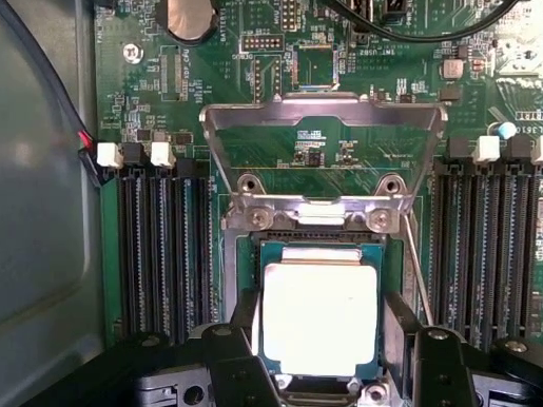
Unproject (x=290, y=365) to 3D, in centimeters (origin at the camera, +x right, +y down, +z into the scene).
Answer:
(0.7, 6.0, 15.6)

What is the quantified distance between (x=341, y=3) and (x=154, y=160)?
0.084 meters

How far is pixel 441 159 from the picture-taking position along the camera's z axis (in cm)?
15.3

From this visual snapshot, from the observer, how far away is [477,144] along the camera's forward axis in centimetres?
14.0

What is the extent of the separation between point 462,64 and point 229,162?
0.097 meters

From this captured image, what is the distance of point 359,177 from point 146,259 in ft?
0.304

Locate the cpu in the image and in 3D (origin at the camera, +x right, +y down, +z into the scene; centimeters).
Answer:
(320,317), at (1.8, 4.2, 15.2)

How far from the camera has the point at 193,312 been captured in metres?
0.175

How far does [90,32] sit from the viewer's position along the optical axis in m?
0.166

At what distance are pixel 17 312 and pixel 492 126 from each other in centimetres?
17.8

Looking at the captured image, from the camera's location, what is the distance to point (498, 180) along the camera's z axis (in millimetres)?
151

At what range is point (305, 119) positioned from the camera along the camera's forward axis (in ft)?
0.531

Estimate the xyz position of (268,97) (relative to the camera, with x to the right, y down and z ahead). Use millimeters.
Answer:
(-1, -42, 163)

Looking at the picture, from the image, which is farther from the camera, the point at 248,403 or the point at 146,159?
the point at 146,159

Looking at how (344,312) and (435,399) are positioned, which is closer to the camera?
(435,399)

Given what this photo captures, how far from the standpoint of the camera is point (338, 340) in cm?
15.3

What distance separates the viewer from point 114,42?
16.8 centimetres
